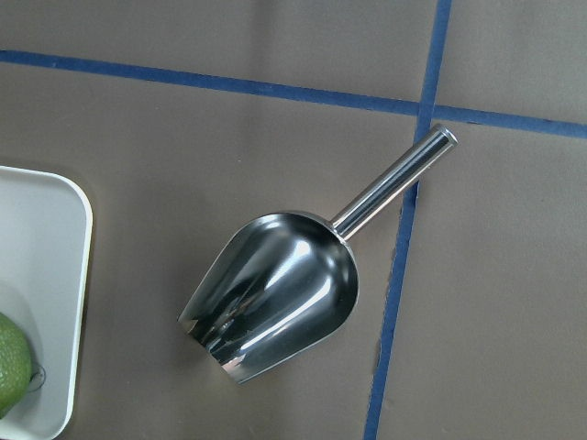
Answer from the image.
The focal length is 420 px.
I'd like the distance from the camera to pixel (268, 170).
~32.8 centimetres
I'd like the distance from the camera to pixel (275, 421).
~34.6 centimetres
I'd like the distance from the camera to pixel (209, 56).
~32.4 centimetres
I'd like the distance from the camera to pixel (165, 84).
~32.8 centimetres
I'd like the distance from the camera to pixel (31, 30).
~33.1 centimetres
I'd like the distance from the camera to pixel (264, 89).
~32.3 centimetres
